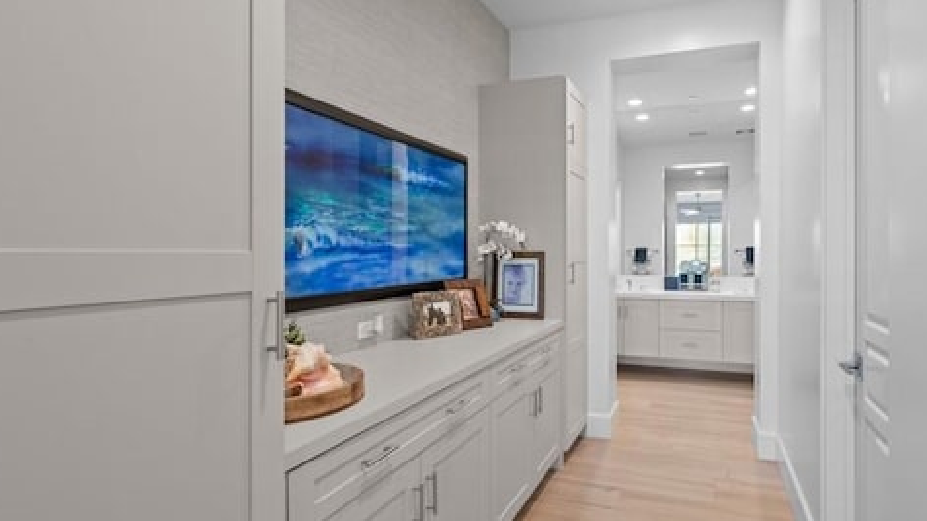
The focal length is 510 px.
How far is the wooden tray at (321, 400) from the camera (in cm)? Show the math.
Opposite edges: (285, 423), (363, 371)
True span ≈ 21.7 cm
Span in the image = √((363 - 285)² + (423 - 371)²) = 94 px
Depth = focal length × true span / span in the image = 510 × 21.7 / 94 = 117.7 cm
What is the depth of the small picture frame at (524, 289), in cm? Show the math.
Opposite edges: (522, 251), (522, 317)
True span ≈ 38.6 cm
Span in the image = 317 - 251 = 66 px
Depth = focal length × true span / span in the image = 510 × 38.6 / 66 = 298.3 cm
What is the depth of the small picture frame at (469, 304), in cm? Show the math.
Opposite edges: (461, 279), (478, 328)
True span ≈ 26.8 cm
Span in the image = √((478 - 461)² + (328 - 279)²) = 52 px
Depth = focal length × true span / span in the image = 510 × 26.8 / 52 = 262.8 cm
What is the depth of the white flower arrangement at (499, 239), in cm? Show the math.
Opposite edges: (478, 239), (526, 239)
True span ≈ 28.2 cm
Span in the image = 526 - 478 = 48 px
Depth = focal length × true span / span in the image = 510 × 28.2 / 48 = 299.6 cm
